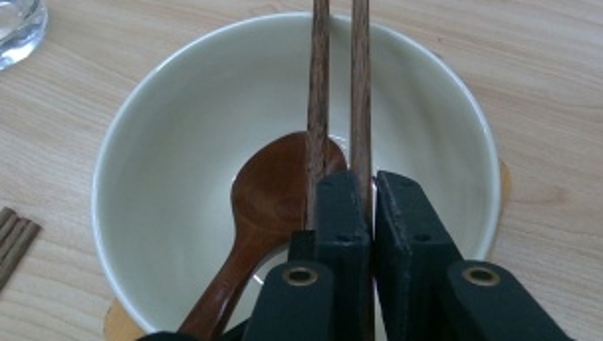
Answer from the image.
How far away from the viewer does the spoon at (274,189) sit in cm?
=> around 15.8 centimeters
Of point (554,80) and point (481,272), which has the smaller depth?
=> point (481,272)
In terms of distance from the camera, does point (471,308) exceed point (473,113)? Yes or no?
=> no
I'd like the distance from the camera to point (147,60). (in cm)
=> around 24.3 centimeters
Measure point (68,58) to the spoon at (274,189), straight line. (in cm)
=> around 16.6 centimeters
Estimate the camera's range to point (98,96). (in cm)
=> around 23.5 centimeters
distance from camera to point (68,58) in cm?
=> around 24.9 centimeters
